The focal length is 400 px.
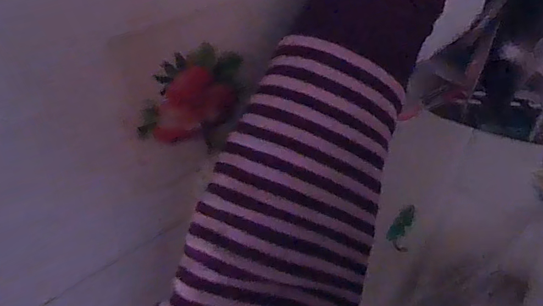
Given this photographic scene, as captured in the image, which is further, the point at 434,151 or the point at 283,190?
the point at 434,151

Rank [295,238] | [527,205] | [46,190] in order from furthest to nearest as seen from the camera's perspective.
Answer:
[527,205] > [46,190] > [295,238]

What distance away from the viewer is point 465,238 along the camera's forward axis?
652 millimetres

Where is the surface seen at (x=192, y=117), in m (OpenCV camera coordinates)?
(-0.041, -0.018, 0.205)

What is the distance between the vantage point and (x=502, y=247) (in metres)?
0.61

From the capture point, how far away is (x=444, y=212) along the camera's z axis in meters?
0.67

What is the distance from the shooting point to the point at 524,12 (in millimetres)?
367

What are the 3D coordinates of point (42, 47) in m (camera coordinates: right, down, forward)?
(-0.161, -0.074, 0.280)

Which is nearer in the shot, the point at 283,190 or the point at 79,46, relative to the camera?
the point at 283,190

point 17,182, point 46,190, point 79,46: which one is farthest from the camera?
point 79,46

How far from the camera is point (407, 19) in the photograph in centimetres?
20.7

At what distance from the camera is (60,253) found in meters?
0.22

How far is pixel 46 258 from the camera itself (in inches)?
8.34

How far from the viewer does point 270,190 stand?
6.46 inches

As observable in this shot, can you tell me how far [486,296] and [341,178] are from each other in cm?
59.2

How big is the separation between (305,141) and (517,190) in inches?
21.38

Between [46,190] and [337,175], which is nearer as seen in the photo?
[337,175]

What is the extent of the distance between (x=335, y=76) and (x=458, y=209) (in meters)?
0.58

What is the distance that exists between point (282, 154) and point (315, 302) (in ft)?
0.22

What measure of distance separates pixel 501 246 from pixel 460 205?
3.26 inches

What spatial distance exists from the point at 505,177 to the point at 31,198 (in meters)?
0.61

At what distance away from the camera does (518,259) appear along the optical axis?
0.59 m

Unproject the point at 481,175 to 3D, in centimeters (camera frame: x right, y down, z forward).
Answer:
(32.5, 3.5, 61.8)
